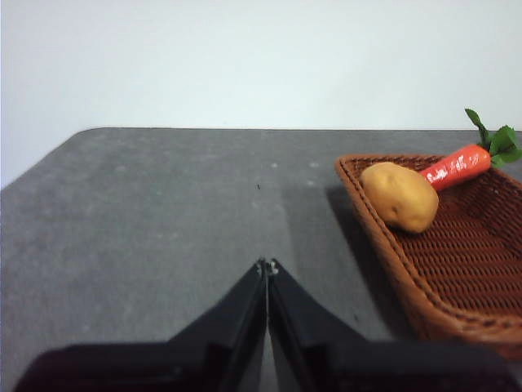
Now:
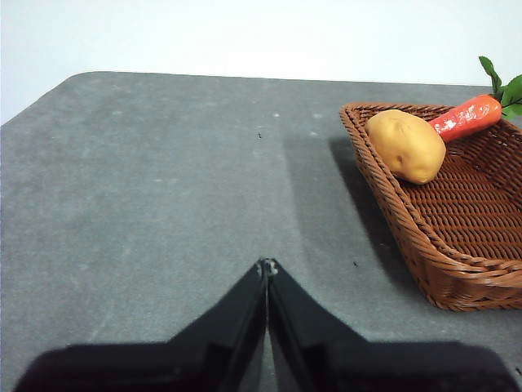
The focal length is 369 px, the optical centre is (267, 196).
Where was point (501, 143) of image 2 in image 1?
[493, 190]
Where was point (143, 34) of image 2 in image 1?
[146, 92]
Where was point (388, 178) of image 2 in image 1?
[383, 232]
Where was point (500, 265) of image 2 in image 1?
[497, 321]
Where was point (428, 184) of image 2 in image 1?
[424, 233]
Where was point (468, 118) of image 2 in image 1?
[459, 167]
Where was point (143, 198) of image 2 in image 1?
[144, 255]
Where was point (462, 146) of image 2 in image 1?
[456, 193]
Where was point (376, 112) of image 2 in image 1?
[370, 163]
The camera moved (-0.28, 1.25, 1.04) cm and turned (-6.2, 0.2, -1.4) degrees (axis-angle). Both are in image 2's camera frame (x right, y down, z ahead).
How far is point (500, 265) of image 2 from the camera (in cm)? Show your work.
Match in image 1: (497, 321)
Lens distortion: small
Without the rotation = (497, 321) rotated by (6.2, -0.2, 1.4) degrees = (486, 283)
Shift in y = 283 - 265 = 18 px
Pixels from centre = 283 - 196 = 87 px
Depth = (focal length * move down - pixels from centre * move ahead) / shift = (369 * 1.25 - 87 * 1.04) / 18 = (461.25 - 90.48) / 18 = 370.77 / 18 = 20.6 cm
